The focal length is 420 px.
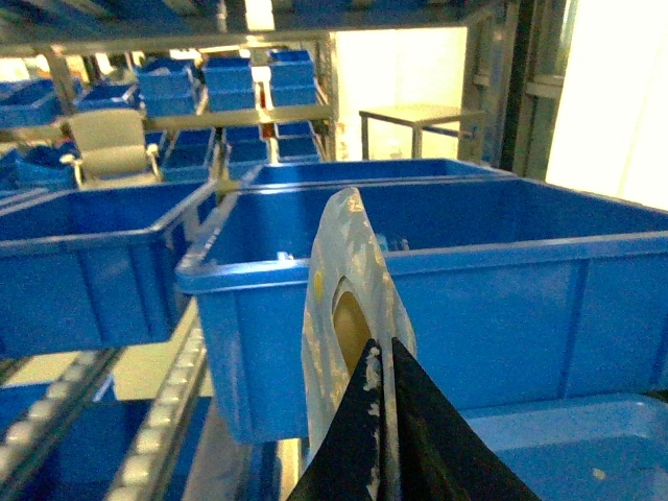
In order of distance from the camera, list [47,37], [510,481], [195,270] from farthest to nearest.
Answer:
[47,37] > [195,270] > [510,481]

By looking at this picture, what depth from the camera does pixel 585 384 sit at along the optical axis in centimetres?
40.2

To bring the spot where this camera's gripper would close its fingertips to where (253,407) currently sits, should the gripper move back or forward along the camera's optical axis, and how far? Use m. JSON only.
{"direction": "forward", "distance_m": 0.257}

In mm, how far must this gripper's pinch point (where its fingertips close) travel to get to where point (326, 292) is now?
51

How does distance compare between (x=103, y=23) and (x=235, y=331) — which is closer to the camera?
(x=235, y=331)

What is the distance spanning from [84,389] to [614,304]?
2.046 feet

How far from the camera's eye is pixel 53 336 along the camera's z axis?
0.58 m

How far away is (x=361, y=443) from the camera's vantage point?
0.219ft

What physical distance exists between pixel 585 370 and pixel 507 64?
0.85 meters

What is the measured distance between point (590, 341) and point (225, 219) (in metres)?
0.39

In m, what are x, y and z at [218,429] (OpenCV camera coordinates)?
(-0.117, 0.160, 0.394)

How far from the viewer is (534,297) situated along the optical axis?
1.172ft

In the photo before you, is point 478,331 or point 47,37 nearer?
point 478,331

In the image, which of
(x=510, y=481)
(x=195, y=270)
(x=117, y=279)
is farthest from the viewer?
(x=117, y=279)

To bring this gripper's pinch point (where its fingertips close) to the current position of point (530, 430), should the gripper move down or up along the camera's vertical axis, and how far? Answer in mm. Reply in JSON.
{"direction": "down", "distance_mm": 133}

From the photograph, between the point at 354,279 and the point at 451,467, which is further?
the point at 354,279

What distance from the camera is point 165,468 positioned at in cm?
42.3

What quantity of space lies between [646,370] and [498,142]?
2.779ft

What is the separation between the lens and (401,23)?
87.7 centimetres

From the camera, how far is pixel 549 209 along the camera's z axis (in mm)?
617

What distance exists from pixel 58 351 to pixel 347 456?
67.2cm

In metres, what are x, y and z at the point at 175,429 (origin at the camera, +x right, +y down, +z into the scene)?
(-0.183, 0.187, 0.459)

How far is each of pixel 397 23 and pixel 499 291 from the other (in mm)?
743

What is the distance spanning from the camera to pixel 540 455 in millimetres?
365

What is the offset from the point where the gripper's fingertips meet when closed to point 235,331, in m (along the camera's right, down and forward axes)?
(-0.092, 0.033, 0.227)

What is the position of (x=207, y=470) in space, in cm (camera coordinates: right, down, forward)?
(-11.5, 17.9, 35.3)

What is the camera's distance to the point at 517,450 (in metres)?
0.37
